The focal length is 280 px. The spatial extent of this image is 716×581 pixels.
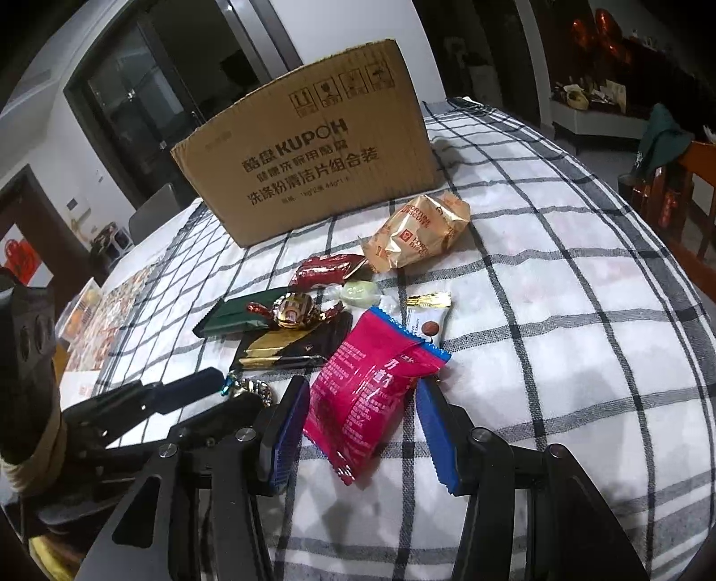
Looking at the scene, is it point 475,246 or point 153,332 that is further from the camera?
point 153,332

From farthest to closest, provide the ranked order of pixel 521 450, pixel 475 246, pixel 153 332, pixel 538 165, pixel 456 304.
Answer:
pixel 153 332 → pixel 538 165 → pixel 475 246 → pixel 456 304 → pixel 521 450

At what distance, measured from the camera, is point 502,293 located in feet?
0.48

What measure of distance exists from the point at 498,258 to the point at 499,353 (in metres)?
0.07

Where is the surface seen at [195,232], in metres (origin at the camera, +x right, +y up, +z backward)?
(-0.329, 0.149, -0.457)

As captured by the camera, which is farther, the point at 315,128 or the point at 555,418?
the point at 315,128

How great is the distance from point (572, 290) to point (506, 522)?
0.456ft

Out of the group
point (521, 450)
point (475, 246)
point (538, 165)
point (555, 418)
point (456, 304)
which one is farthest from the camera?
point (538, 165)

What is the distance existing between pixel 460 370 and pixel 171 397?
172 millimetres

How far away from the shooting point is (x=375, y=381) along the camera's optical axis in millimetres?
116

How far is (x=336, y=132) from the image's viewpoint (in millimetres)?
195

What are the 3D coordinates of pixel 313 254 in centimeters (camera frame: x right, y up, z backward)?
(-4.4, 4.7, -23.9)

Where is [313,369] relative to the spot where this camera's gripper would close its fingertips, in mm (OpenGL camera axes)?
(-30, -1, -33)

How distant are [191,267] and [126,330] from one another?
0.17 metres

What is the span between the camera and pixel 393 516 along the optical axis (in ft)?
0.32

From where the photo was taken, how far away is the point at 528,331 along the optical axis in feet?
0.42

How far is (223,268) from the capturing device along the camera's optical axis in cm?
29.5

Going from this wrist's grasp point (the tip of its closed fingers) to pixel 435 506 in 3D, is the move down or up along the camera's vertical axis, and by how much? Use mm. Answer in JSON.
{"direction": "down", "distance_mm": 49}

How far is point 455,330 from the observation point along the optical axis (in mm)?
145

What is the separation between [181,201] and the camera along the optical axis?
29.03 inches

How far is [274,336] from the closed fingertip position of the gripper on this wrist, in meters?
0.08

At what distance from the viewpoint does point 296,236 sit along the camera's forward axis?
272mm

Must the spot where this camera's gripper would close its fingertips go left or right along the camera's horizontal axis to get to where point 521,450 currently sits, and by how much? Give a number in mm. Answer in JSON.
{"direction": "right", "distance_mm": 50}

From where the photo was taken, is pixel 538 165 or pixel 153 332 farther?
pixel 153 332

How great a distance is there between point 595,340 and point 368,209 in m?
0.22

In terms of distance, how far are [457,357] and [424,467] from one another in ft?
0.19

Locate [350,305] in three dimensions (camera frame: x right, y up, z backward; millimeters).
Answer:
(-8, 1, -185)
